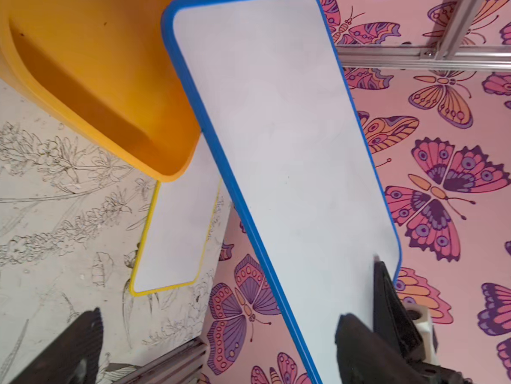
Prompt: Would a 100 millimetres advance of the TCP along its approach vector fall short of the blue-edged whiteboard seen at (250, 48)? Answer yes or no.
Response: yes

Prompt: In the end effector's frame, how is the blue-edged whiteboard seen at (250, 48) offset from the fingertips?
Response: right 0.8 inches, then up 2.6 inches, then forward 6.0 inches

